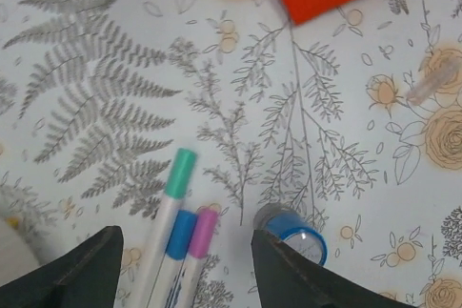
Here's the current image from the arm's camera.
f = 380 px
From the end effector fingertips to the teal-tipped white pen at pixel column 136, row 302 it is 119 mm.
From the end effector fingertips to the thin white pen at pixel column 185, row 288 it is 104 mm.
